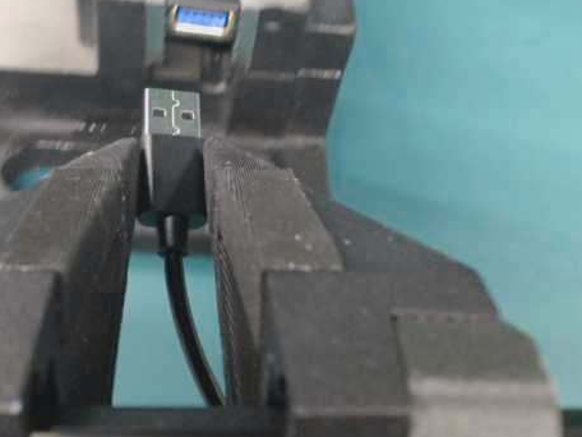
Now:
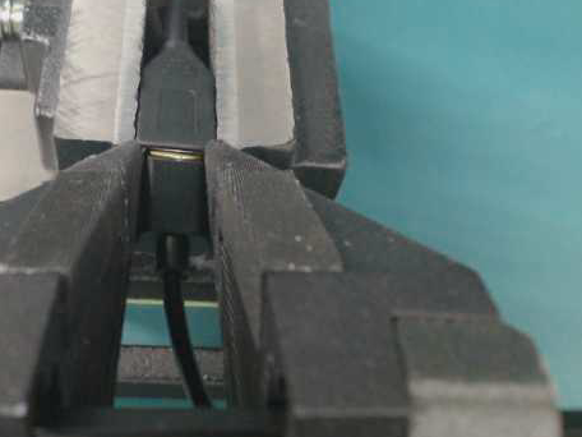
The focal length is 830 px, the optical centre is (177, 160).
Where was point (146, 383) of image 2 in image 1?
hidden
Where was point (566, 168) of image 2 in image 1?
[561, 74]
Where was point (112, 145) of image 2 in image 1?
[146, 1]
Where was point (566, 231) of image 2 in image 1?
[561, 126]
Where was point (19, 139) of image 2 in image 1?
[58, 21]
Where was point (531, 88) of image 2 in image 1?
[530, 10]
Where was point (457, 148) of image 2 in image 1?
[460, 57]
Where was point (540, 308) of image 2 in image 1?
[536, 187]
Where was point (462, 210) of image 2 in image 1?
[464, 107]
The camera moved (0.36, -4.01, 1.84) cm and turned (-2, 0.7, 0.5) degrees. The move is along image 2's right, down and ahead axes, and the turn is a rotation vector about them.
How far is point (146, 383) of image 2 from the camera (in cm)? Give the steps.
Match in image 1: hidden, so can't triangulate
Depth ≈ 19.3 cm
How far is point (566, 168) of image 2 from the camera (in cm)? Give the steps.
Match in image 1: (561, 74)
Lens distortion: small
Corrected for the turn = (561, 74) rotated by (2, -0.7, -0.5) degrees = (549, 42)
Parallax in y = 42 - 168 = -126 px
Pixels from centre = 42 - 160 = -118 px
Depth = (focal length · move down - pixels from centre · move ahead) / parallax = (830 · (-4.01) - (-118) · 1.84) / (-126) = (-3328.3 - (-217.12)) / (-126) = -3111.18 / (-126) = 24.7 cm
